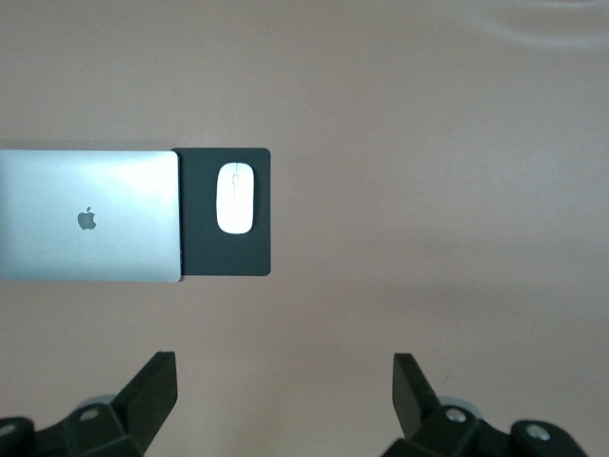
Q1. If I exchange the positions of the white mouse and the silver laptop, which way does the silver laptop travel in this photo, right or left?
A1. right

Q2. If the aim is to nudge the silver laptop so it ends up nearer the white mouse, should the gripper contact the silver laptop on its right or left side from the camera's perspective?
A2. left

